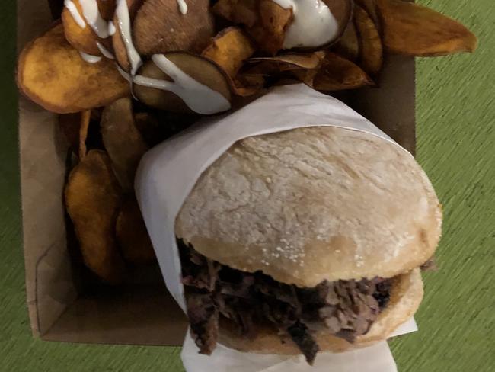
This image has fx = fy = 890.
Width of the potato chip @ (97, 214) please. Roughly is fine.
24 millimeters.
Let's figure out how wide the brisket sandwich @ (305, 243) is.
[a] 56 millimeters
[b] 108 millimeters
b
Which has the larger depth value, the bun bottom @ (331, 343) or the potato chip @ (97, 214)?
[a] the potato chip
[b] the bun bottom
a
